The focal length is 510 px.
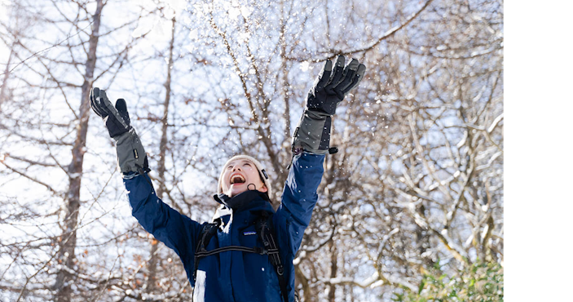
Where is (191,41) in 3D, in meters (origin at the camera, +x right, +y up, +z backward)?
(-0.93, 1.07, -4.96)

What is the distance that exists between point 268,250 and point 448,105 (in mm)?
3688

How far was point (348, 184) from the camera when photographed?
5.10 metres

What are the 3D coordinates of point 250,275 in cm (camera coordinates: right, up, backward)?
(-12, -43, -178)

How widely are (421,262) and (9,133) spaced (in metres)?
4.36

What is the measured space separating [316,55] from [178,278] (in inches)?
97.8

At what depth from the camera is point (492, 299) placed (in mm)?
3270

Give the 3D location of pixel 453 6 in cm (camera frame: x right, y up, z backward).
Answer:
(169, 147, -514)

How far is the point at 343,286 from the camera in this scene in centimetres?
591

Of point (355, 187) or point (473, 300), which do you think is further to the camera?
point (355, 187)

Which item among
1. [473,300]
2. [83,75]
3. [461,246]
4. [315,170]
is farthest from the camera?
[83,75]

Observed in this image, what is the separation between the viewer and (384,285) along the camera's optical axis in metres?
5.00

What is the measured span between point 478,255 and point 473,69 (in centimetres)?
228

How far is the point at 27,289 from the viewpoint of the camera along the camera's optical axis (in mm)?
4271

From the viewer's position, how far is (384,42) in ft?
16.2

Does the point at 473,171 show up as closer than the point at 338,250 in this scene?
Yes

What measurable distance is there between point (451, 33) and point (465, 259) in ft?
7.60

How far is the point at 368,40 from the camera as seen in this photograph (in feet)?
14.8

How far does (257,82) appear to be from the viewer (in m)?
4.62

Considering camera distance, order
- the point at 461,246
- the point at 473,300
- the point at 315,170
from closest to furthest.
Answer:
the point at 315,170 < the point at 473,300 < the point at 461,246

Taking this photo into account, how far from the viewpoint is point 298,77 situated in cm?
473

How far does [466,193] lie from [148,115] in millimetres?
3617

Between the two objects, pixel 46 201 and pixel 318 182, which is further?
pixel 46 201
